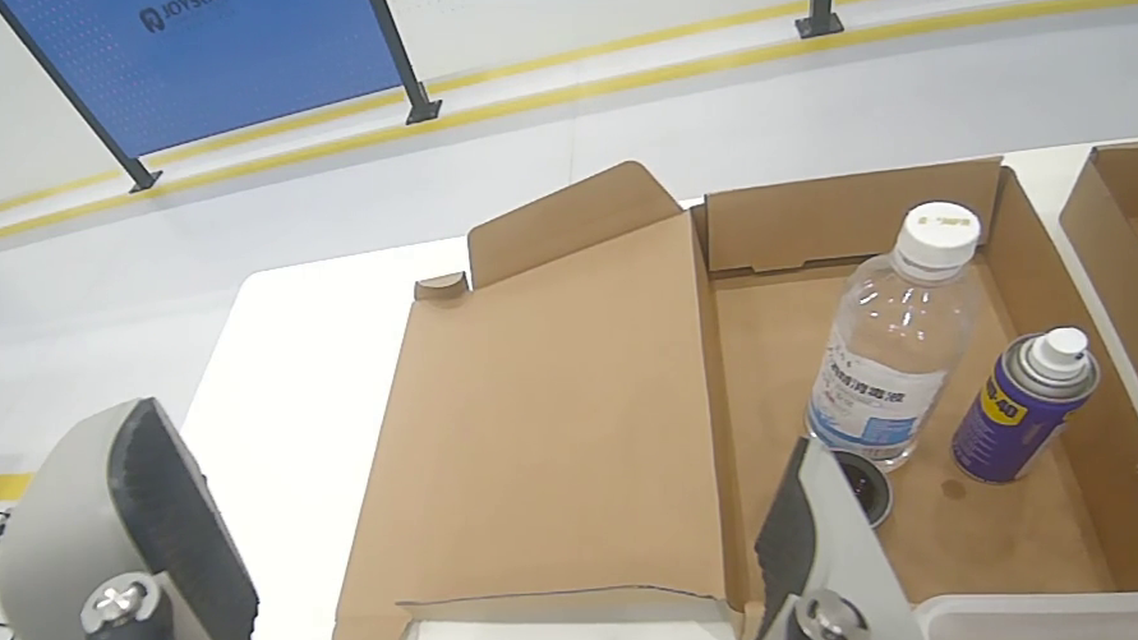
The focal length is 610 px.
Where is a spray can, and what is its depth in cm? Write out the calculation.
Location: (1042, 380)
Edges: (992, 374), (1059, 431)
Size in the image = √((1059 − 992)² + (431 − 374)²) = 88 px
Real size ≈ 4.5 cm
Distance from the camera = focal length × real size ÷ size in the image = 610 × 4.5 ÷ 88 = 31.2 cm
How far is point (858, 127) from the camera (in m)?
1.710
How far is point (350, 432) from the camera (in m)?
0.533
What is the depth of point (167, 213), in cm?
262.7
